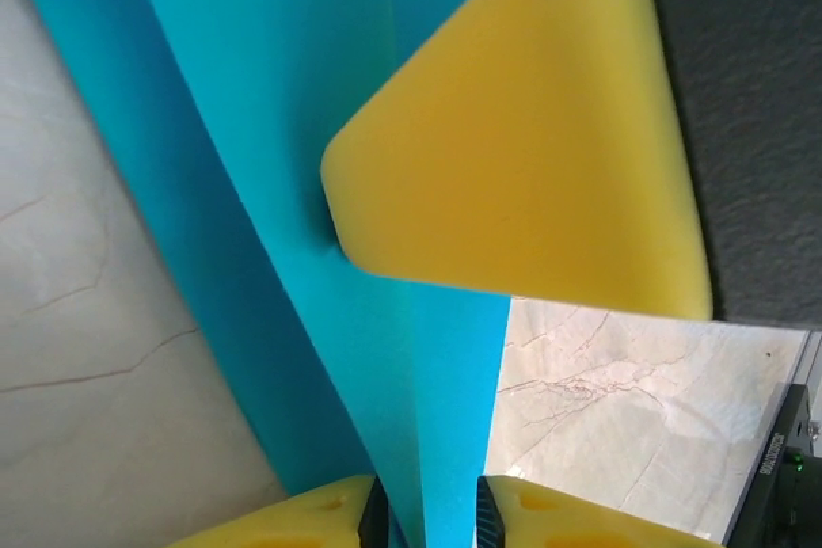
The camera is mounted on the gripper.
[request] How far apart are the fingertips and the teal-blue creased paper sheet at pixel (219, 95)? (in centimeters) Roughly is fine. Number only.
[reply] 7
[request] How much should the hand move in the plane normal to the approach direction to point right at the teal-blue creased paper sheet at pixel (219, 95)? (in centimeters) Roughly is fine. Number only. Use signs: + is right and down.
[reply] (-3, -7)
